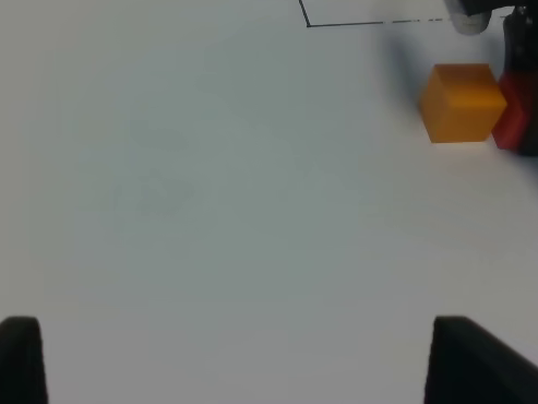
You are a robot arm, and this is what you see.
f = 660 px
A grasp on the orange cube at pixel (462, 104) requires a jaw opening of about 0.059 metres.
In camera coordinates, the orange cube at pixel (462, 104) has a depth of 0.455 metres.
